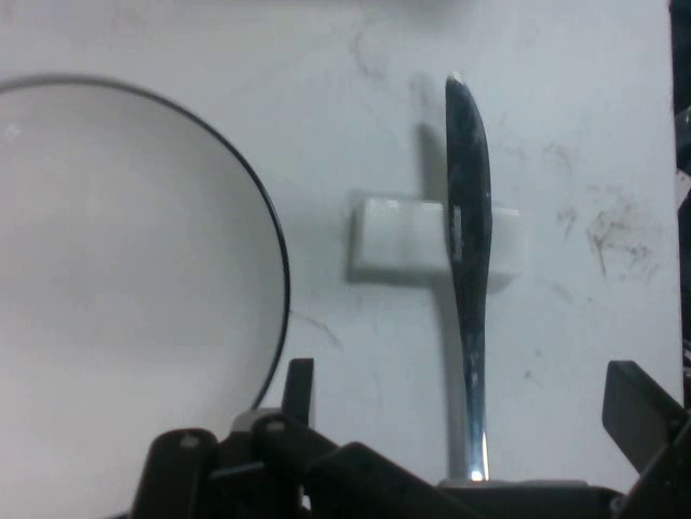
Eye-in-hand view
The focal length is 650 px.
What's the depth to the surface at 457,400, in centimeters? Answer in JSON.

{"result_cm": 27.7}

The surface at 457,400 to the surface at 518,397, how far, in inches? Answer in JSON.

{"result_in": 1.0}

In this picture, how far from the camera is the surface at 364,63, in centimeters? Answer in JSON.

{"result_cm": 30.0}

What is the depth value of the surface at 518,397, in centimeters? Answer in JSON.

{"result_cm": 28.0}

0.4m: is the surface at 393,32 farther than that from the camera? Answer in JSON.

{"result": false}

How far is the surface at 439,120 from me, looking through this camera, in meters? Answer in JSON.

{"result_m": 0.298}

